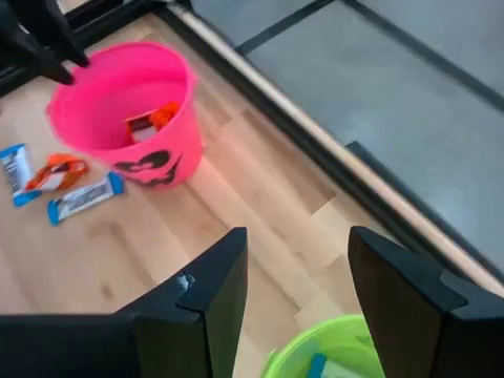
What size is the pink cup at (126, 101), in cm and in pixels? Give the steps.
True size ~ 15.4 cm
Opposite edges: (72, 72), (201, 142)
Size in pixels = sqrt((201 - 72)**2 + (142 - 72)**2) = 147 px
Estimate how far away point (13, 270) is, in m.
0.39
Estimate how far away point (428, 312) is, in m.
0.07
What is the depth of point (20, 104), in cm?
50.3
